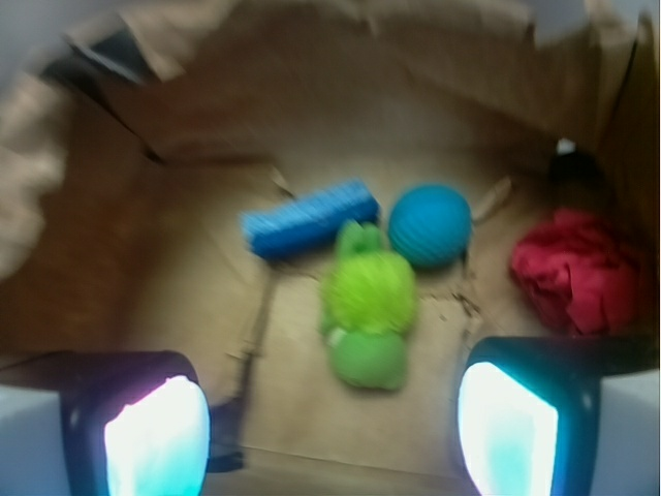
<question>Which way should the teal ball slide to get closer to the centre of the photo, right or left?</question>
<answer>left</answer>
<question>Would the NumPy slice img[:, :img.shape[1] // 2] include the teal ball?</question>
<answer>no</answer>
